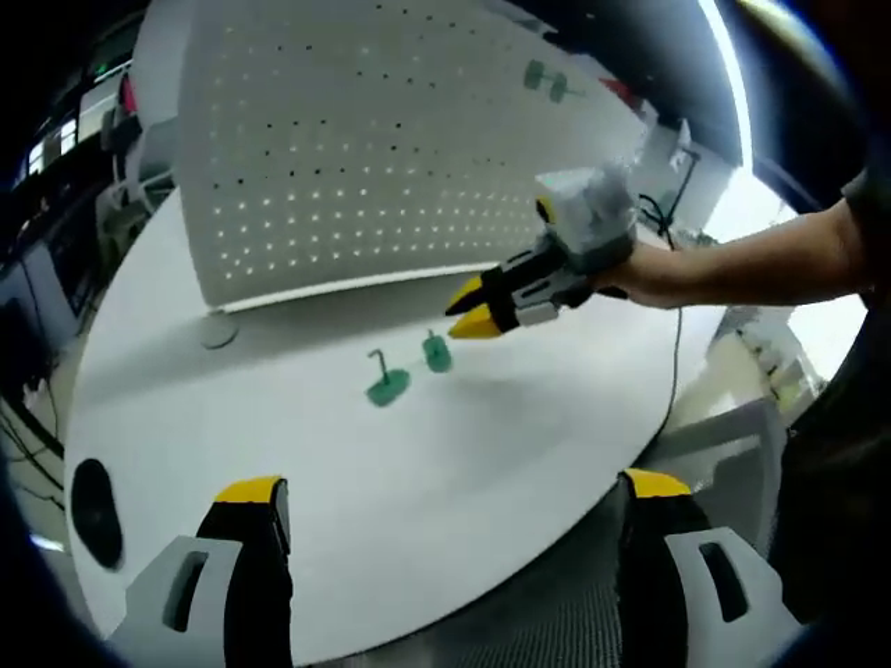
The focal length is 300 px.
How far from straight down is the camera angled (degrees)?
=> About 47°
